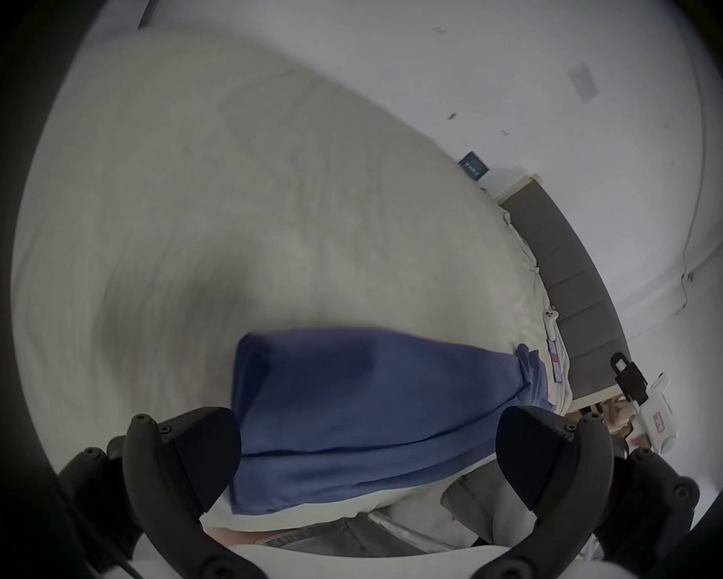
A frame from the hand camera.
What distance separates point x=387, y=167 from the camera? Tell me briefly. Around 41.6 cm.
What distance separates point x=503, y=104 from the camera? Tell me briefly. Around 77.1 cm.
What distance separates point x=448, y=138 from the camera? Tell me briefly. Around 98.2 cm.
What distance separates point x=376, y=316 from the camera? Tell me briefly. Around 23.1 cm.
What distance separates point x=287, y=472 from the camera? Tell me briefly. Around 11.8 cm.
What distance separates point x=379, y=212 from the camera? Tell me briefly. Around 32.0 cm.
